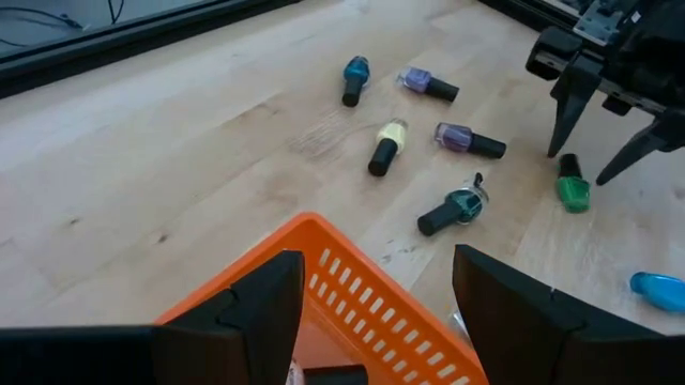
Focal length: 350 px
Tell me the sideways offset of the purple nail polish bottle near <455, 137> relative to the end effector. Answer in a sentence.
Measured sideways from the fingers, the position of the purple nail polish bottle near <455, 137> is 8.6 centimetres right.
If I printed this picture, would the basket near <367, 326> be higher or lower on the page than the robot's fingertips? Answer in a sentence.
In the picture, the basket near <367, 326> appears lower than the robot's fingertips.
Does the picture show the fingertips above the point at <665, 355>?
Yes.
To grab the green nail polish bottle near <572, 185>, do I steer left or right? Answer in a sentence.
To center on the green nail polish bottle near <572, 185>, the arm must translate right.
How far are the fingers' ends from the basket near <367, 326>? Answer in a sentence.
The basket is located 8.7 centimetres from the end effector's fingertips.
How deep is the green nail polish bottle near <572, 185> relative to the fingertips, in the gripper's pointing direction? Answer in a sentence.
The forward distance from the fingertips along the tool axis to the green nail polish bottle near <572, 185> is 18.5 centimetres.
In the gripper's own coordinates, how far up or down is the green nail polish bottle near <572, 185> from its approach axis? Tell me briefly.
Move 3.7 centimetres down.
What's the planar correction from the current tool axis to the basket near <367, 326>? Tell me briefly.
The gripper should go 0.1 centimetres right and 7.1 centimetres down.
